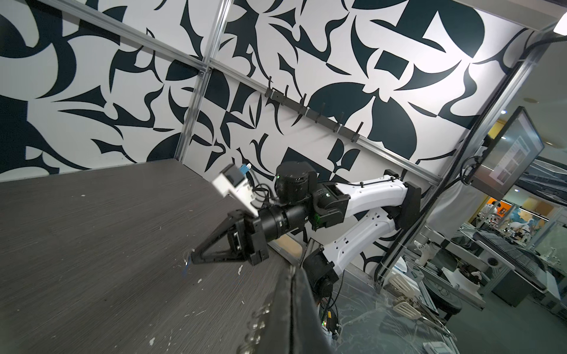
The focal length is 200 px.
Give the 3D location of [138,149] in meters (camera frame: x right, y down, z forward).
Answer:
(-0.594, -0.072, 0.773)

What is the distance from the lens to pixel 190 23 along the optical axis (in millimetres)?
729

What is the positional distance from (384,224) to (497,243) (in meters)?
0.32

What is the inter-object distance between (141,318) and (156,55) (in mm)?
717

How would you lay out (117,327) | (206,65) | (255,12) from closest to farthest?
1. (117,327)
2. (255,12)
3. (206,65)

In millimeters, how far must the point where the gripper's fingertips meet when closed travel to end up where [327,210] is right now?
285

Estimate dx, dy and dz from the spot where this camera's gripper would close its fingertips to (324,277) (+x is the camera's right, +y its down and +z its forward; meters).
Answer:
(0.085, 0.200, 0.395)

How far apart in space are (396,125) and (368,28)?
0.33m

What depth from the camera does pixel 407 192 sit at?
1.537ft

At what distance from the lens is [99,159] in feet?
2.16

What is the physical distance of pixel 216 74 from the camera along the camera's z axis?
0.88m

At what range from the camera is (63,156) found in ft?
1.88

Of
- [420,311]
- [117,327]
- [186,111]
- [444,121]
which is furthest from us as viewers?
[186,111]

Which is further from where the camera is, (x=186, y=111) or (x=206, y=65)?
(x=186, y=111)

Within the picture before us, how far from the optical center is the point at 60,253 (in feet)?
1.29

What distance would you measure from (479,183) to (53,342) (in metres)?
0.95

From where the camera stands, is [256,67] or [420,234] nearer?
[420,234]

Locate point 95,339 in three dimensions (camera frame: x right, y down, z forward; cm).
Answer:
(-30.9, 25.3, 31.5)

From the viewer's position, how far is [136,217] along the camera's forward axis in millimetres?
546

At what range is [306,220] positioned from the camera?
0.37 m

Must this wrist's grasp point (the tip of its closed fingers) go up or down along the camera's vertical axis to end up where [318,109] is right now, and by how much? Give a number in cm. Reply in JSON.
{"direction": "up", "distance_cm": 26.9}

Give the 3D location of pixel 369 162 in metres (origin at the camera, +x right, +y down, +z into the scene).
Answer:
(0.298, -0.022, 0.750)

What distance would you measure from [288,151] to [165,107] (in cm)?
52.3

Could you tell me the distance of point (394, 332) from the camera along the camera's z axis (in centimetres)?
60.1

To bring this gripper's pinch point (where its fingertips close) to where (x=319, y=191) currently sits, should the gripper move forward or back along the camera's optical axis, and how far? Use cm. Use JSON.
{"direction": "forward", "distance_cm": 28.5}

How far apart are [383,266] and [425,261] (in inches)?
21.07

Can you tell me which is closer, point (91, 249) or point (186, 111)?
point (91, 249)
